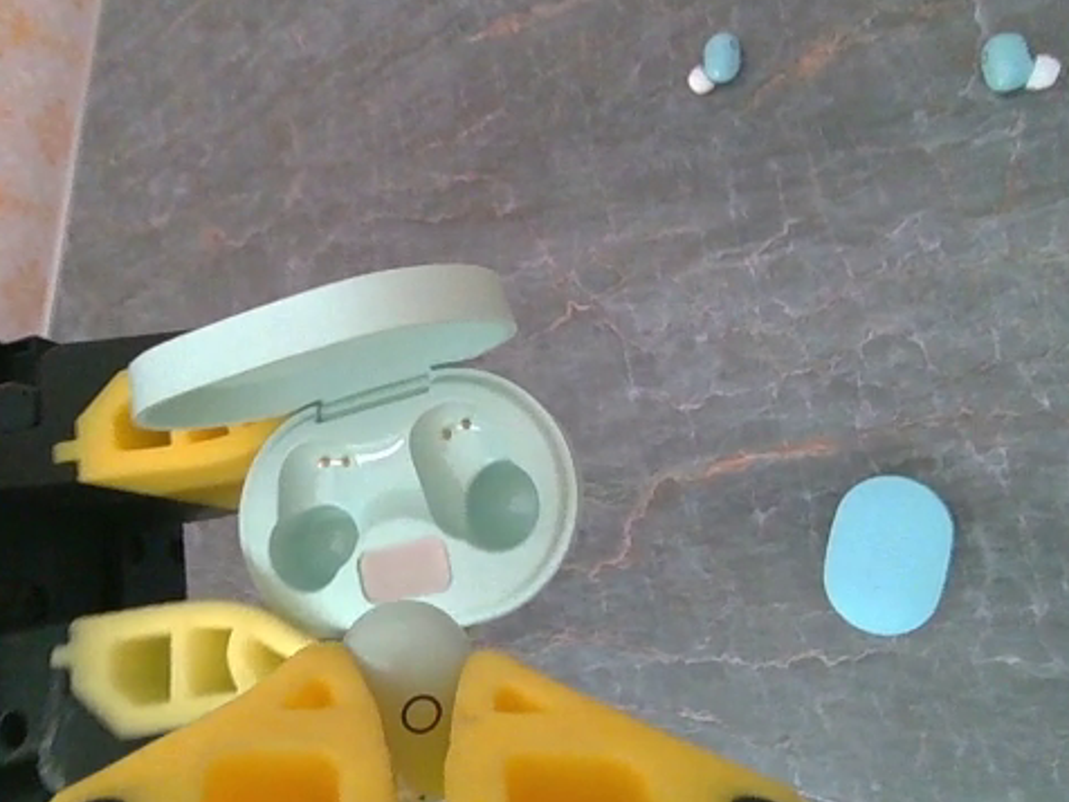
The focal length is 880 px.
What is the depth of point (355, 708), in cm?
7.8
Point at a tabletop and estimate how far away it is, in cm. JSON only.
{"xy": [596, 288], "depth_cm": 42.8}
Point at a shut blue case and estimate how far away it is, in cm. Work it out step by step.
Position in the image: (888, 553)
Opposite edges: (872, 634), (903, 478)
Apparent size = sqrt((903 - 872)^2 + (634 - 478)^2) = 159 px
True size ≈ 6.0 cm
Depth = focal length * true size / apparent size = 880 * 6.0 / 159 = 33.2 cm
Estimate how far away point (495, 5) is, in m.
0.478
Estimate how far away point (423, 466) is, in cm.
14.3
